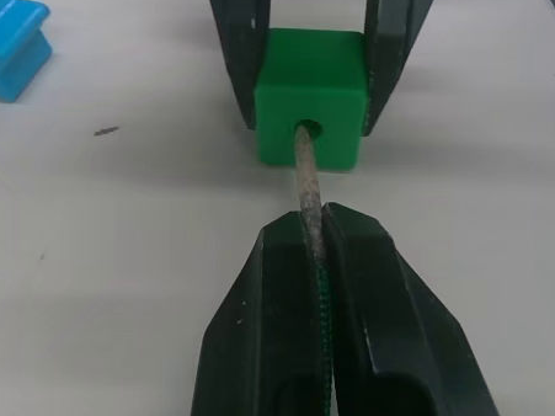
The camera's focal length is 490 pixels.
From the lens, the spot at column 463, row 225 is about 124 mm away.
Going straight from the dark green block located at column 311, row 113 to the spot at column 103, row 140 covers 65 mm.
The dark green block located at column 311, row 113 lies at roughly 119 mm from the camera.
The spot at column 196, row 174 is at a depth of 134 mm.
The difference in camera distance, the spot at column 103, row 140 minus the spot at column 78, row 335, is 38 mm.
